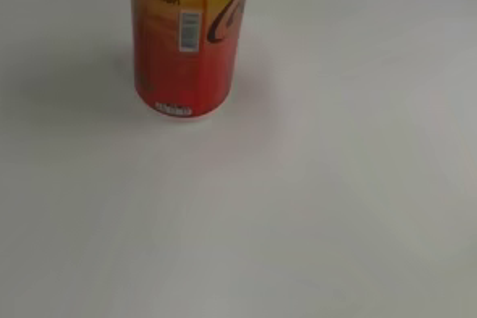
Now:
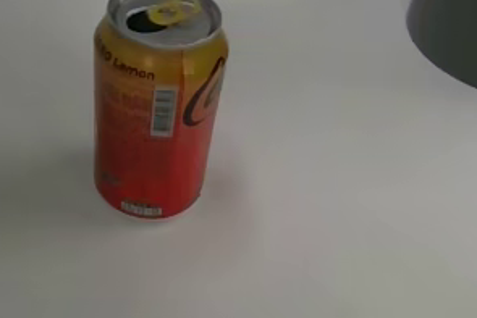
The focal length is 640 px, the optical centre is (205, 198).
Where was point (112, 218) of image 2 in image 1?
[148, 116]
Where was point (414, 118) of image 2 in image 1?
[444, 21]
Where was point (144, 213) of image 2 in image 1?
[176, 113]
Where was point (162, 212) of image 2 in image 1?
[192, 112]
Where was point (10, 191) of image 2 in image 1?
[60, 89]
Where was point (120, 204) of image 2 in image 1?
[154, 104]
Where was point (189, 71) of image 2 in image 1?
out of view
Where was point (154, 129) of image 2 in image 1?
[182, 46]
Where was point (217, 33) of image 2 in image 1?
out of view
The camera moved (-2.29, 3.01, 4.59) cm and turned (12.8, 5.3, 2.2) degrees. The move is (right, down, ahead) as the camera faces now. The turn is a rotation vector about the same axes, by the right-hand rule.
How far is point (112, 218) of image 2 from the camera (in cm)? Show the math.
Same point in image 1: (148, 116)
Lens distortion: small
With the camera's turn undone = (148, 116) rotated by (-12.8, -5.3, -2.2) degrees = (87, 263)
Shift in y = 263 - 218 = 45 px
Pixels from centre = 263 - 198 = 65 px
Depth = (focal length × move down - pixels from centre × move ahead) / shift = (640 × 3.01 - 65 × 4.59) / 45 = (1926.4 - 298.35) / 45 = 1628.05 / 45 = 36.2 cm
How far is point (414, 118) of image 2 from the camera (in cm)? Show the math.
Same point in image 1: (444, 21)
Lens distortion: small
With the camera's turn undone = (444, 21) rotated by (-12.8, -5.3, -2.2) degrees = (367, 164)
Shift in x = 367 - 414 = -47 px
Pixels from centre = 367 - 205 = 162 px
Depth = (focal length × move right - pixels from centre × move ahead) / shift = (640 × (-2.29) - 162 × 4.59) / (-47) = (-1465.6 - 743.58) / (-47) = -2209.18 / (-47) = 47.0 cm
